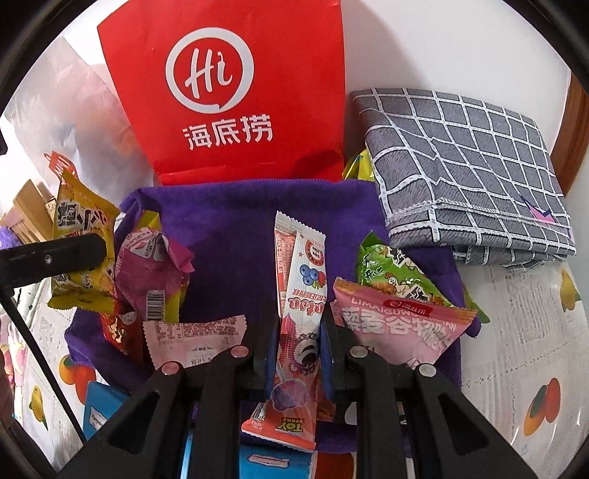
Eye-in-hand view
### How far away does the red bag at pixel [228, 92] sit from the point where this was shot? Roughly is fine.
15 centimetres.

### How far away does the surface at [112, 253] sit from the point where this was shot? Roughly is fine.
10 centimetres.

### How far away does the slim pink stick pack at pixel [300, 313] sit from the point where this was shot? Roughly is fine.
10 centimetres.

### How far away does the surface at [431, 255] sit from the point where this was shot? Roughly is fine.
15 centimetres.

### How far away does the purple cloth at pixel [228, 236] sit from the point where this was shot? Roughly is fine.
22 centimetres.

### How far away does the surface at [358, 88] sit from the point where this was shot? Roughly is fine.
24 centimetres.

